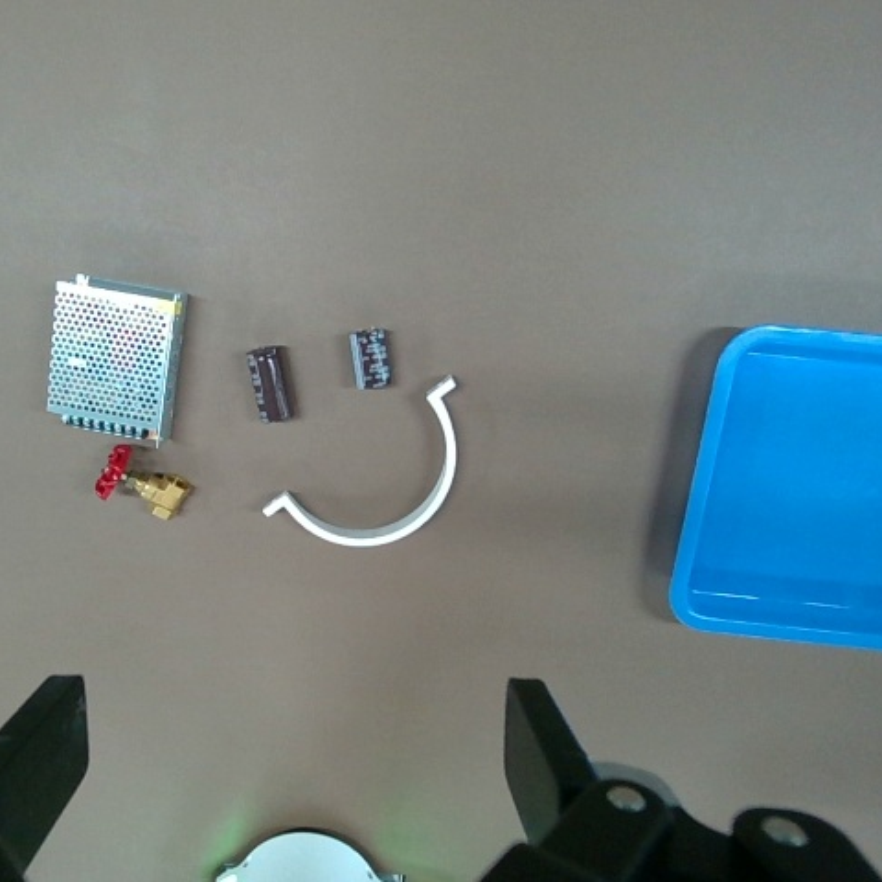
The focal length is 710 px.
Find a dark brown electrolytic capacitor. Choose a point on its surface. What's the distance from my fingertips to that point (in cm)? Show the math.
Where the fingertips would meet: at (295, 718), depth ≈ 16.4 cm
Dark brown electrolytic capacitor: at (267, 362), depth ≈ 59.7 cm
Forward = object depth - fingertip depth = 59.7 - 16.4 = 43.3 cm
Right of the fingertips ≈ -5.1 cm
Down from the fingertips ≈ -13.4 cm
Total distance = √(forward² + right² + down²) = √(43.3² + (-5.1)² + (-13.4)²) = 45.6 cm
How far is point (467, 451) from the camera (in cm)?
62.2
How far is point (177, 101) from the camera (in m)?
0.574
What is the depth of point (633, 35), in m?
0.544
